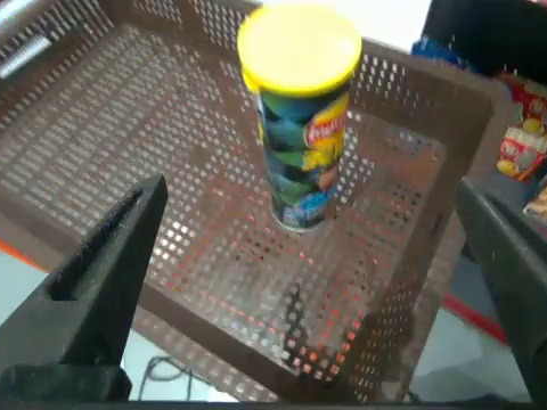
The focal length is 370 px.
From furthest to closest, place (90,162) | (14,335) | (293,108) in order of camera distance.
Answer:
(90,162) > (293,108) > (14,335)

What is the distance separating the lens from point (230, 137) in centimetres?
46.3

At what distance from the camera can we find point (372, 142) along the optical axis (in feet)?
1.421

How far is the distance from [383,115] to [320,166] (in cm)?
19.7

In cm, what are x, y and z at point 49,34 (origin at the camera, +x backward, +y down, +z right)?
(-49.0, -22.2, -29.1)

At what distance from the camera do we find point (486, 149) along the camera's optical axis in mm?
328

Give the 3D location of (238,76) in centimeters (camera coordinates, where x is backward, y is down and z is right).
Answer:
(-48.9, -16.7, -4.5)

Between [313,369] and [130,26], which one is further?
[130,26]

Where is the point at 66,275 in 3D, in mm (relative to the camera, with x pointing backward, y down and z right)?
(-84, 16, -47)

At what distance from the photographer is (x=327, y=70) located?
0.686 feet

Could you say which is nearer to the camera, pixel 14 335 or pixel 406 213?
pixel 14 335

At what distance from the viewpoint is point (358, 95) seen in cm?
43.5

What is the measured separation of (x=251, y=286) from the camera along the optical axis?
1.276ft

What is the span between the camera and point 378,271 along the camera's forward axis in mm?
382

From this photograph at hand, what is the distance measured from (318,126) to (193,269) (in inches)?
8.99

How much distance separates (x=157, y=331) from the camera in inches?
10.71

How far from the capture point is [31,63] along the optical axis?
0.485 meters

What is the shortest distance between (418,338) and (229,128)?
1.061 ft

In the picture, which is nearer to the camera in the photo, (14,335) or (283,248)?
(14,335)

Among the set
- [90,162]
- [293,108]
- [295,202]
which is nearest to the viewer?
[293,108]

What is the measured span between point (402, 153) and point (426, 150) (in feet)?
0.088

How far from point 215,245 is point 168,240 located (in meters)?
0.052

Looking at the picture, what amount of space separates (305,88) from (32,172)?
15.83 inches
